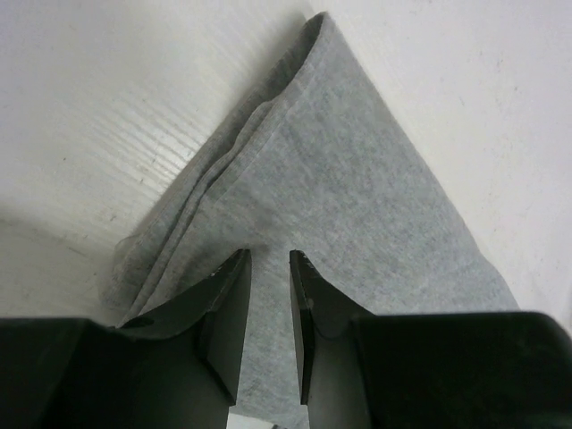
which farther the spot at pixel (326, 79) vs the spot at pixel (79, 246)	spot at pixel (326, 79)
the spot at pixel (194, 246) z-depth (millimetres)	138
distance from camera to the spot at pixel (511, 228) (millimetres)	354
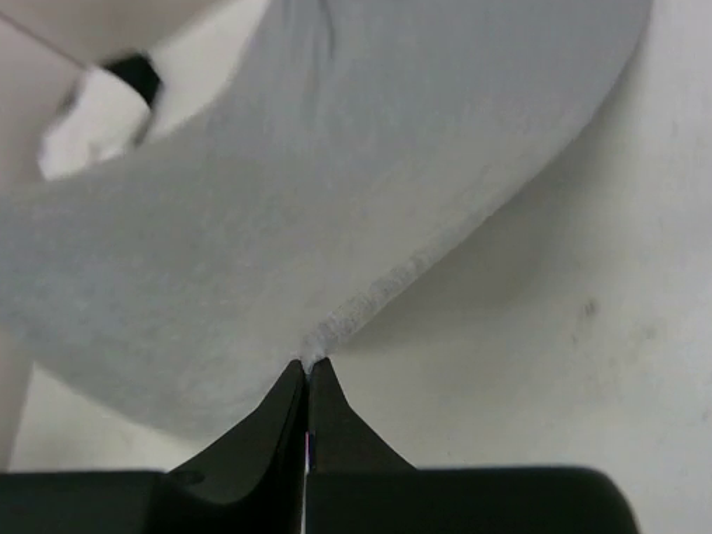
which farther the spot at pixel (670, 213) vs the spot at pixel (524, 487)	spot at pixel (670, 213)
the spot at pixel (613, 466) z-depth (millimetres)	267
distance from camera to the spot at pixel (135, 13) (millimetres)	793
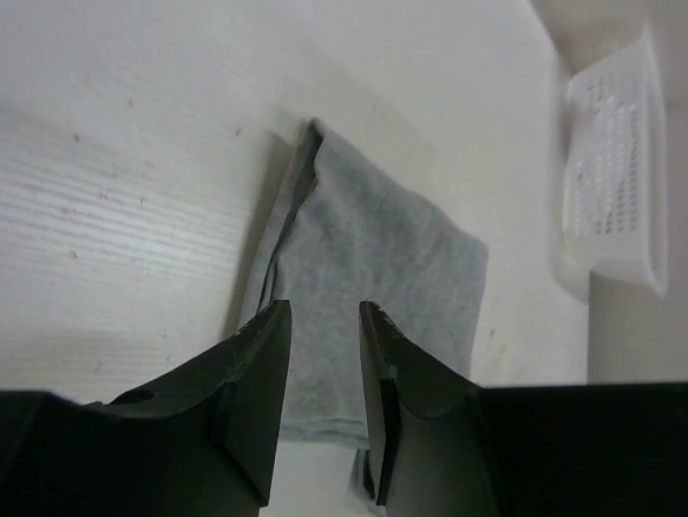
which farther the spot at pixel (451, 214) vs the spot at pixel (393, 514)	spot at pixel (451, 214)
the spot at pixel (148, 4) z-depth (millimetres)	200
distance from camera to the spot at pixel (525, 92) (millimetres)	558
